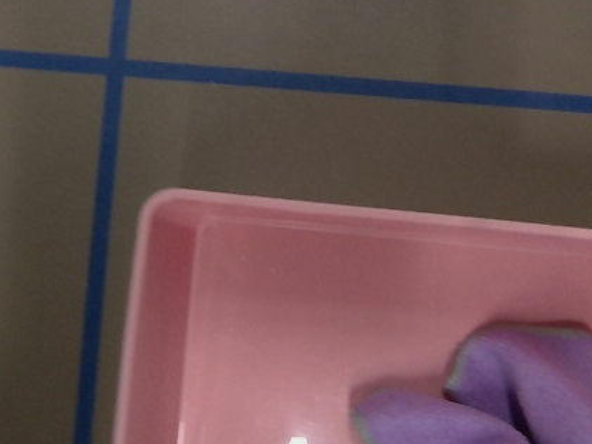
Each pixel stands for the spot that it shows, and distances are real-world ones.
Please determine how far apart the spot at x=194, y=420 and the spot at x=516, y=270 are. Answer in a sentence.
My estimate is 19.7 centimetres.

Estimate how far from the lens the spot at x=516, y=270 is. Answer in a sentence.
I'd estimate 36.8 centimetres.

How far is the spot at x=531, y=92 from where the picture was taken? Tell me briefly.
Estimated at 37.2 centimetres.

